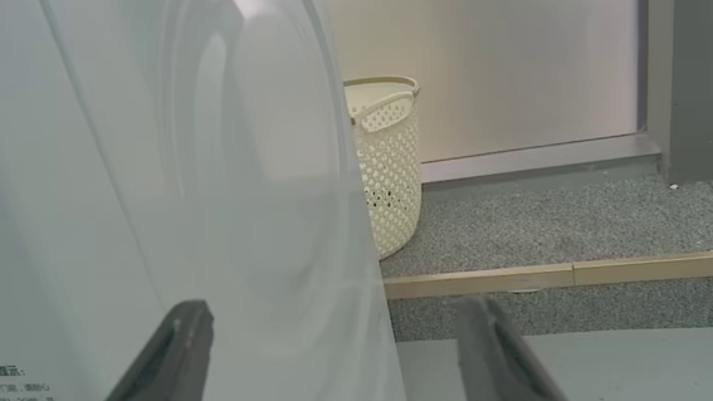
How far is point (x=680, y=197) from where the picture was taken? (in cm)
approximately 102 cm
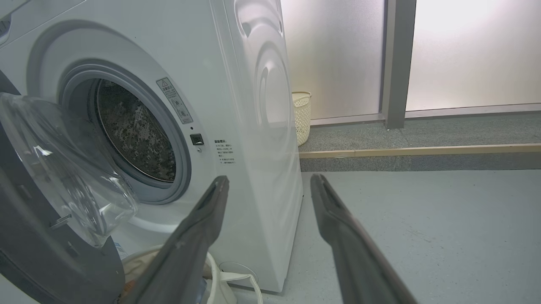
How far is point (x=164, y=81) from where the picture was taken? (in cm)
approximately 35 cm
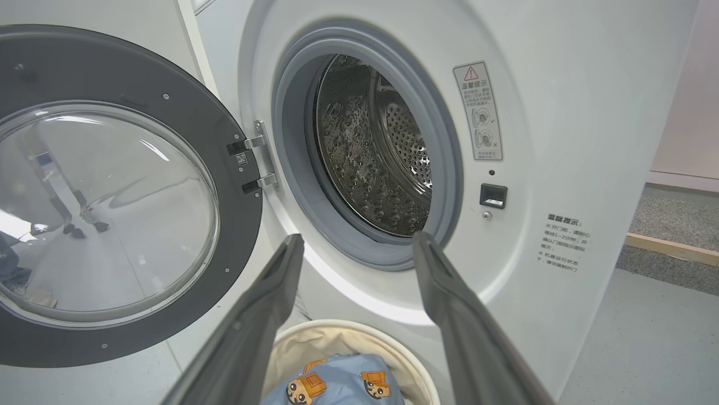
How far is point (x=172, y=255) from where the picture was taken? (in cm)
approximately 44 cm
